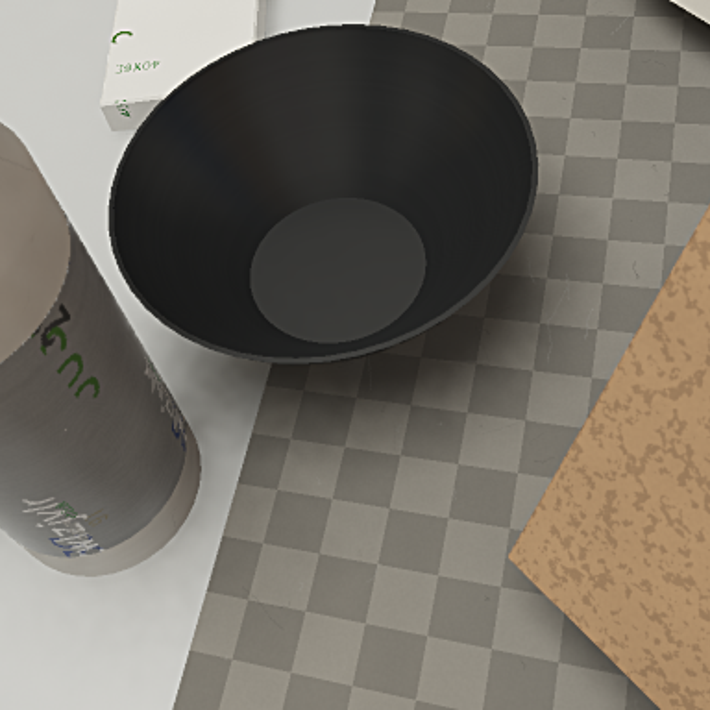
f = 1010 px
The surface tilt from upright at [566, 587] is 27°.
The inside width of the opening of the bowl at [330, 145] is 0.104 meters.
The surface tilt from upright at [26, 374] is 0°.
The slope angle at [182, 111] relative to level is 62°.
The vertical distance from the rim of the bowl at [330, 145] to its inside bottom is 0.039 meters.
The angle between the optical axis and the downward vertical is 31°.
